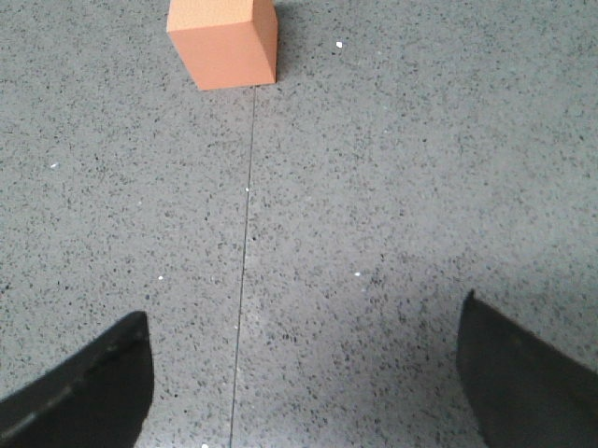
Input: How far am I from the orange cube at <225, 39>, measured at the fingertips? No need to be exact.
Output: 25 centimeters
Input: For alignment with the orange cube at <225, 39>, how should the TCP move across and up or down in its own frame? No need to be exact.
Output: left 5 centimeters; up 7 centimeters
